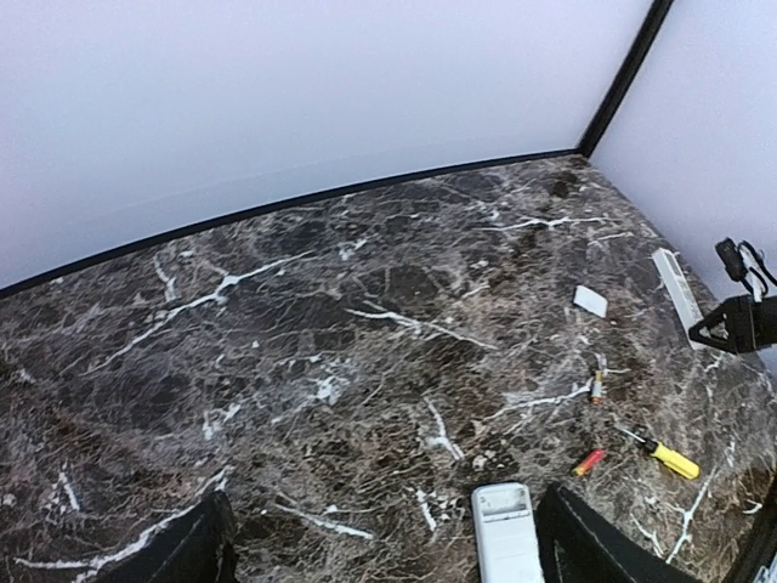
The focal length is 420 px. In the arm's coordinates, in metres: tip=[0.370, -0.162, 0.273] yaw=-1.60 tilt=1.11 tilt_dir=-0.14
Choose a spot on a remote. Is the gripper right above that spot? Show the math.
Remote: pixel (508, 552)
Spot straight below the gripper: (321, 557)
Error right in the picture ≈ 0.156 m
Error up in the picture ≈ -0.001 m
Picture right, in the arm's axes = (cos(yaw), sin(yaw)) = (cos(-1.60), sin(-1.60)) = (-0.029, -1.000)
Picture up, in the arm's axes = (-sin(yaw), cos(yaw)) = (1.000, -0.029)
Move = error right × picture right + error up × picture up = 0.156 × (-0.029, -1.000) + (-0.001) × (1.000, -0.029) = (-0.006, -0.156) m
Target = tip + move = (0.370, -0.162) + (-0.006, -0.156) = (0.364, -0.318) m
Length of the move = √((-0.006)² + (-0.156)²) = 0.156 m
Lined up (within 0.02 m)? 0.156 ≥ 0.02, so no
